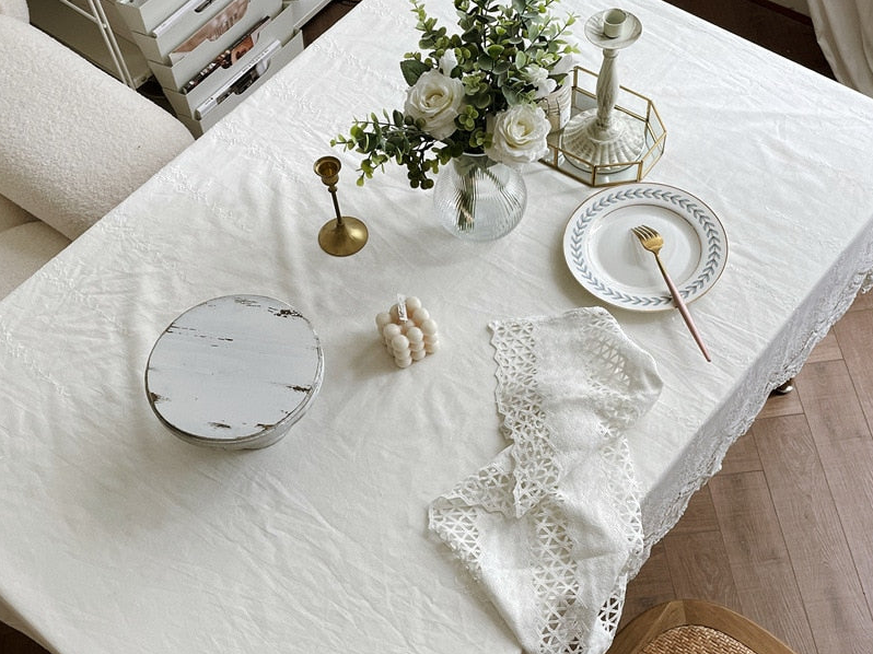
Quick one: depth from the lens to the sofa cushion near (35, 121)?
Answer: 2.67 m
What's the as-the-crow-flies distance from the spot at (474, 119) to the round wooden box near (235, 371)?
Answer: 0.43 m
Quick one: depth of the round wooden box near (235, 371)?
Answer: 2.04 m
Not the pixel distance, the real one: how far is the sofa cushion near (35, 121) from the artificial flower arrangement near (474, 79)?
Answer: 1.00 m
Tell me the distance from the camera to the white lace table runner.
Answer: 1.96 m
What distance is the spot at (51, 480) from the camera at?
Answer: 2.07 m
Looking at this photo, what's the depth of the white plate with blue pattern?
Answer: 2.15 m
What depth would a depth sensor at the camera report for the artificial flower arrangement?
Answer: 1.95 m
